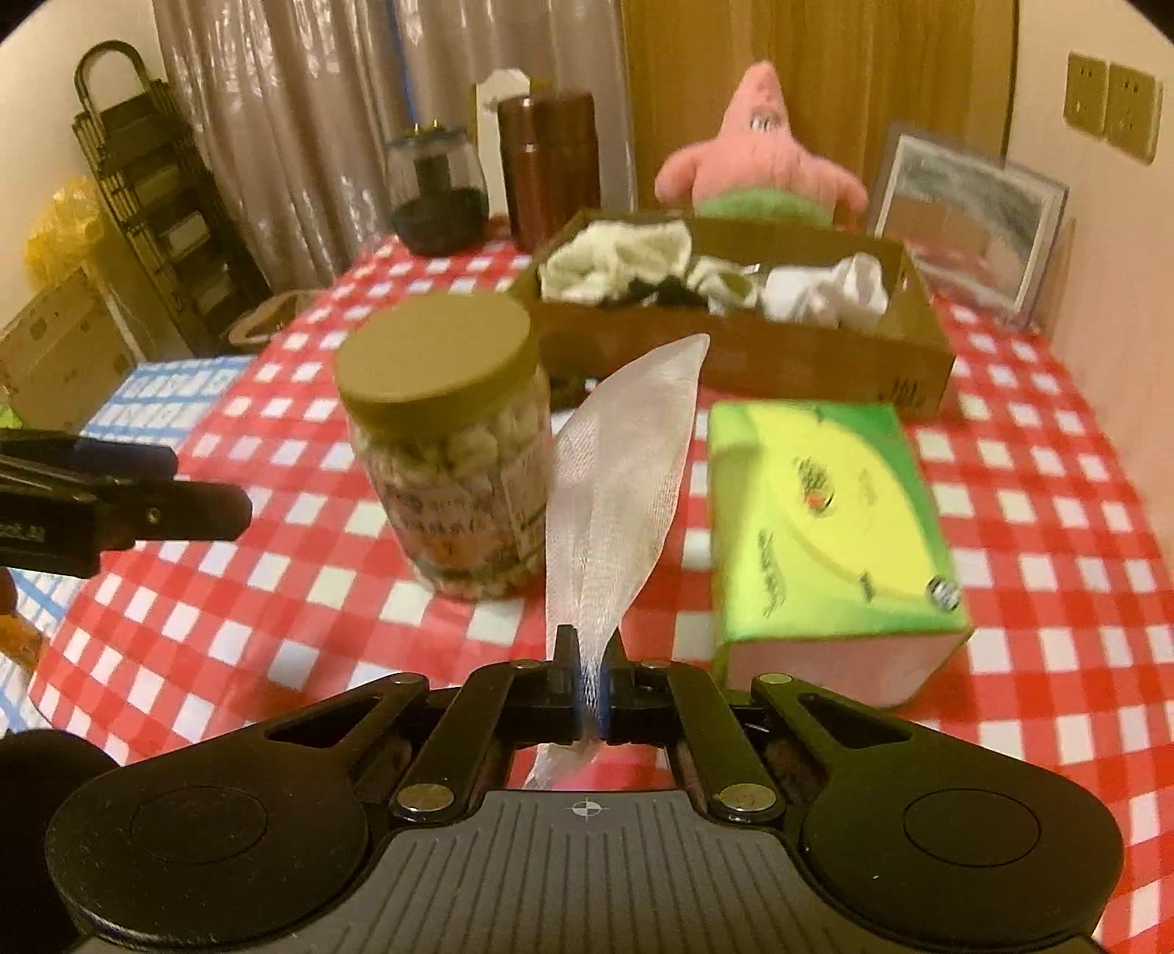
(1) To increase the gap between the gold-lidded nut jar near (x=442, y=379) and the green tissue pack by moving only the gold-lidded nut jar, do I sweep it left or right in the image?
Solution: left
(2) If the gold-lidded nut jar were pushed toward the left edge of the photo, would it get horizontally farther from the green tissue pack?
Solution: yes
(3) If the robot must leave behind whichever item appears nearer the bottom of the photo, which of the gold-lidded nut jar or the green tissue pack does it take?
Solution: the gold-lidded nut jar
